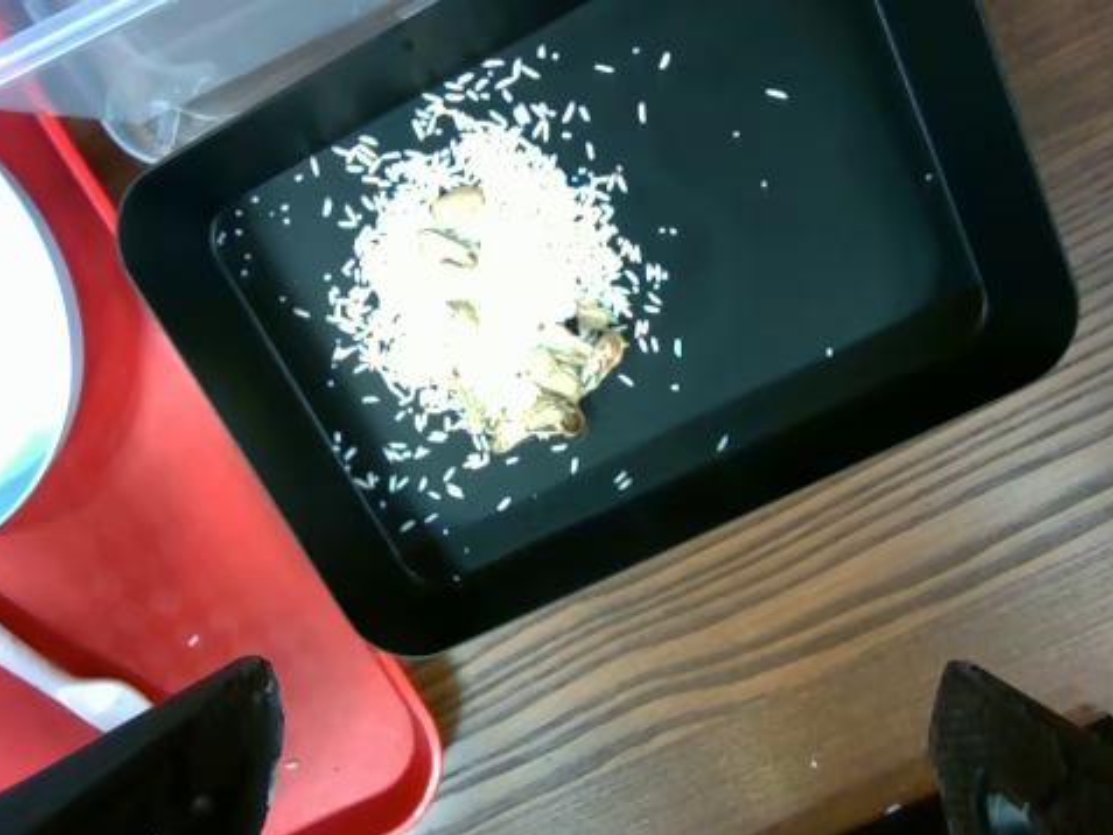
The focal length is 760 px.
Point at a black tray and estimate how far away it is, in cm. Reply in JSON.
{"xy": [873, 306], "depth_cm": 27.7}
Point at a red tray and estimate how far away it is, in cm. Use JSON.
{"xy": [141, 572], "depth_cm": 30.5}
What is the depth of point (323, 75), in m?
0.228
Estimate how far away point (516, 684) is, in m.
0.318
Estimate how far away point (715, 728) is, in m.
0.322
